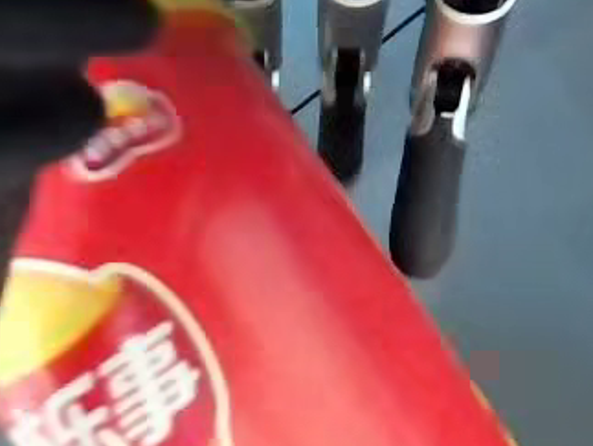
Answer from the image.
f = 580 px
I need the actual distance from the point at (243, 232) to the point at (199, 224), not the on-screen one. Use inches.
0.2 inches
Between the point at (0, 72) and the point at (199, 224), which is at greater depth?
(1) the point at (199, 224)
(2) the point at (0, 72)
(1)
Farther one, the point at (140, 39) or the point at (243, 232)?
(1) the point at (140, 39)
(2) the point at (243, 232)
(2)
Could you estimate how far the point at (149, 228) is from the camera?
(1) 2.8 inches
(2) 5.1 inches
(1)
